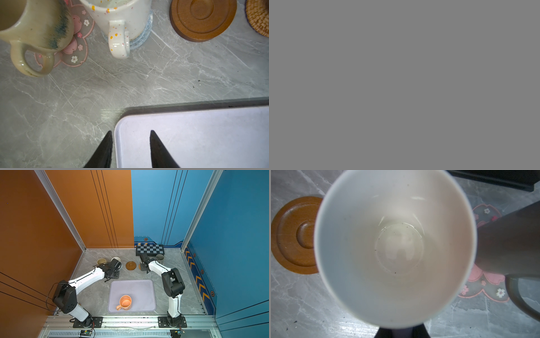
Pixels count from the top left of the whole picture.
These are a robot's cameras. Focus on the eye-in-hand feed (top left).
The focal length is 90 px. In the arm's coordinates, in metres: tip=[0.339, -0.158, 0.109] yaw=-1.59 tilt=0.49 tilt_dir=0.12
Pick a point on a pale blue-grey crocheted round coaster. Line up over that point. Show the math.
Pale blue-grey crocheted round coaster: pixel (139, 40)
Going straight down, the gripper lands at: (133, 110)
Error right in the picture ≈ 0.012 m
Error up in the picture ≈ 0.127 m
Picture right, in the arm's axes = (cos(yaw), sin(yaw)) = (cos(-1.59), sin(-1.59)) = (-0.019, -1.000)
Picture up, in the arm's axes = (-sin(yaw), cos(yaw)) = (1.000, -0.019)
Move = error right · picture right + error up · picture up = 0.012 · (-0.019, -1.000) + 0.127 · (1.000, -0.019) = (0.127, -0.014) m
New position = tip + move = (0.339, -0.158) + (0.127, -0.014) = (0.466, -0.172) m
Length of the move = √(0.127² + (-0.014)²) = 0.128 m
Already lined up (within 0.02 m)? 0.128 ≥ 0.02, so no
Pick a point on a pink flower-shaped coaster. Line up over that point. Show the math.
Pink flower-shaped coaster: pixel (75, 48)
Going straight down, the gripper lands at: (133, 110)
Error right in the picture ≈ -0.120 m
Error up in the picture ≈ 0.121 m
Picture right, in the arm's axes = (cos(yaw), sin(yaw)) = (cos(-1.59), sin(-1.59)) = (-0.019, -1.000)
Picture up, in the arm's axes = (-sin(yaw), cos(yaw)) = (1.000, -0.019)
Move = error right · picture right + error up · picture up = -0.120 · (-0.019, -1.000) + 0.121 · (1.000, -0.019) = (0.123, 0.118) m
New position = tip + move = (0.339, -0.158) + (0.123, 0.118) = (0.462, -0.040) m
Length of the move = √(0.123² + 0.118²) = 0.170 m
Already lined up (within 0.02 m)? 0.170 ≥ 0.02, so no
